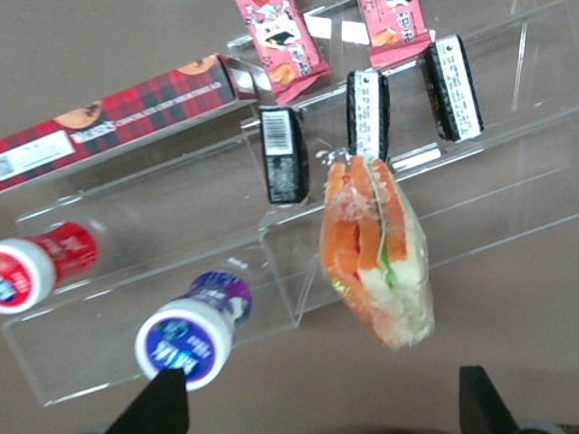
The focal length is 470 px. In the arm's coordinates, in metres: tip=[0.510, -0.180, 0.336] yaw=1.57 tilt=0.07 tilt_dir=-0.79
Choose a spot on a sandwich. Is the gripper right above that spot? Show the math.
Sandwich: at (377, 255)
Spot straight below the gripper: (349, 274)
Gap right in the picture ~ 0.015 m
Gap up in the picture ~ 0.012 m
Picture right, in the arm's axes = (cos(yaw), sin(yaw)) = (cos(1.57), sin(1.57)) = (0.001, 1.000)
Picture up, in the arm's axes = (-sin(yaw), cos(yaw)) = (-1.000, 0.001)
Move = gap right * picture right + gap up * picture up = 0.015 * (0.001, 1.000) + 0.012 * (-1.000, 0.001) = (-0.012, 0.015) m
Goal = tip + move = (0.510, -0.180) + (-0.012, 0.015) = (0.498, -0.165) m
Distance to move = sqrt((-0.012)**2 + 0.015**2) = 0.019 m
Lined up (within 0.02 m)? 0.019 < 0.02, so yes
